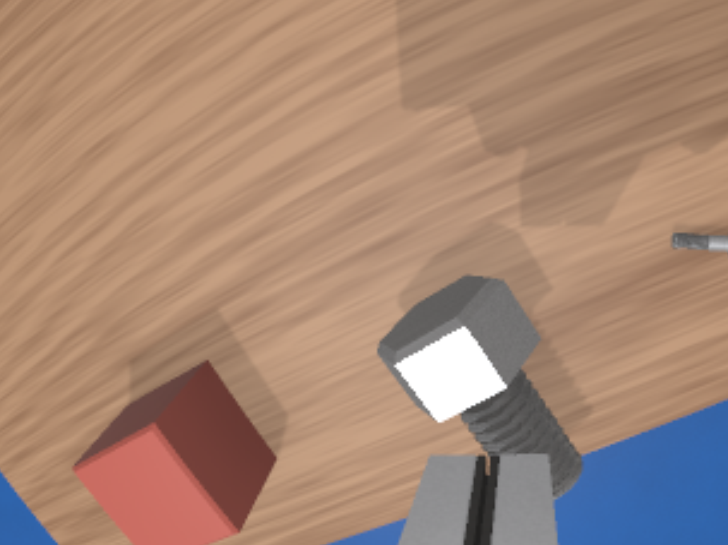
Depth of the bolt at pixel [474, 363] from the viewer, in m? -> 0.142
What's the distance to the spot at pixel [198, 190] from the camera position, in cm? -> 17.7
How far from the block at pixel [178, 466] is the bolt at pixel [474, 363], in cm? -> 7.9
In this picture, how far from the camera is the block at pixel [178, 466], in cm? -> 16.3
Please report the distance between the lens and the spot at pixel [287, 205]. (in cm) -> 17.3
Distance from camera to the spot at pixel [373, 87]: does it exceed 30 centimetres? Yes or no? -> no
